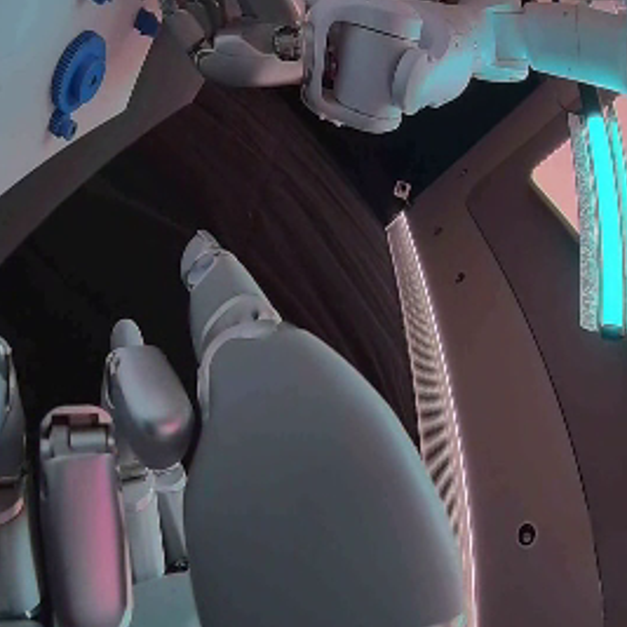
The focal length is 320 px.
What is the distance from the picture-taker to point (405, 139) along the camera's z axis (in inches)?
119.08

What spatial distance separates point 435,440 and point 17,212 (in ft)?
6.02

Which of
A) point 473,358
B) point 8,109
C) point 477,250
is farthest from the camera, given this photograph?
point 477,250

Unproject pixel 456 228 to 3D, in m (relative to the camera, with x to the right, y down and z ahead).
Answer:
(1.171, -0.561, 2.532)

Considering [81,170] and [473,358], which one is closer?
[81,170]

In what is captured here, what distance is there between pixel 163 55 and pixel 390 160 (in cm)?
308.2

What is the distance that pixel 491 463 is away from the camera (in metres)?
1.39

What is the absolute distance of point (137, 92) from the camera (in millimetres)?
367

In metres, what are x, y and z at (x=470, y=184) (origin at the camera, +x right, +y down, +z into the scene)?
(1.394, -0.909, 2.659)

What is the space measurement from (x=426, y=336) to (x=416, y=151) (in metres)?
1.67

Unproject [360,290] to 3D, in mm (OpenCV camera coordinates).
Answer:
(263, -106, 1814)

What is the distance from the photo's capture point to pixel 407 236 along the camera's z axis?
3.06 metres

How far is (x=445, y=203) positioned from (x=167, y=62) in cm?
284.8

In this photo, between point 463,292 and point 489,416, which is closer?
point 489,416

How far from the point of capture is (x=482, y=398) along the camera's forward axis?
1.63 m

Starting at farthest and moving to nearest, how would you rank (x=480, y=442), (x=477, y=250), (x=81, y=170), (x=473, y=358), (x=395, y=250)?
(x=395, y=250) > (x=477, y=250) > (x=473, y=358) > (x=480, y=442) > (x=81, y=170)

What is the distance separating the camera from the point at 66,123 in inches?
8.07

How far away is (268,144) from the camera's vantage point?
1.80 metres

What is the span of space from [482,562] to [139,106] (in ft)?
5.41

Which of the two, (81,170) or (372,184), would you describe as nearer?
(81,170)

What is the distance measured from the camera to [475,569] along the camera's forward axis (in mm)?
1142

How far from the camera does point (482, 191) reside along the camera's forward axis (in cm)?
249.1

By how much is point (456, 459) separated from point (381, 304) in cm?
87.6
